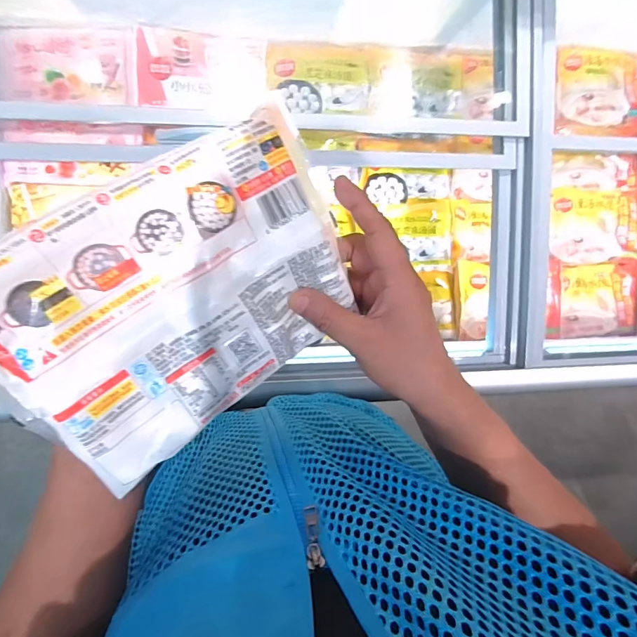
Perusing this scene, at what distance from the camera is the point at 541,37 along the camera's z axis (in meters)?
0.618

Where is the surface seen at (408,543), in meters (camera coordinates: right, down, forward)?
(0.050, 0.125, 0.216)

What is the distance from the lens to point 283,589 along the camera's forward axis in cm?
21.2

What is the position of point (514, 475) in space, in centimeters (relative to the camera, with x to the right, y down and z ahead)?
(14.9, 11.9, 30.0)

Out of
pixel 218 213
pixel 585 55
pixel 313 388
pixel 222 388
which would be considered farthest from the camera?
pixel 585 55

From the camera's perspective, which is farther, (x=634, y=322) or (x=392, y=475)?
(x=634, y=322)

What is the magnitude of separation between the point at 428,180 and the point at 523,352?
1.531ft

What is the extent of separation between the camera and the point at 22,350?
0.208 m

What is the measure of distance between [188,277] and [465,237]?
81.7 cm

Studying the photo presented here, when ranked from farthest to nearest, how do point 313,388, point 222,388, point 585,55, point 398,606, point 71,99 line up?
point 585,55 > point 71,99 > point 313,388 > point 222,388 > point 398,606

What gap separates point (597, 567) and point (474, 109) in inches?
36.14

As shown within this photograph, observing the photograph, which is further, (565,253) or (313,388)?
(565,253)

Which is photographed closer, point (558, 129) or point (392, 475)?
point (392, 475)

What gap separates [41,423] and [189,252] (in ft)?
0.436

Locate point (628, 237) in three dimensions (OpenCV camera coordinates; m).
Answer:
(0.718, -0.187, 0.936)

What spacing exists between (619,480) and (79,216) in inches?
83.44

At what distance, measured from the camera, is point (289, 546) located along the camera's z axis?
0.236 m

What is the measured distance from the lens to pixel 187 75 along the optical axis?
827 millimetres

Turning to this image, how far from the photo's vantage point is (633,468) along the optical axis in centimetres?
162.1

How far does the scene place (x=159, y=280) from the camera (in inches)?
9.30

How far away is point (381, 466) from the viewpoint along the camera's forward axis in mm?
285

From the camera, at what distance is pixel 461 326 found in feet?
2.914
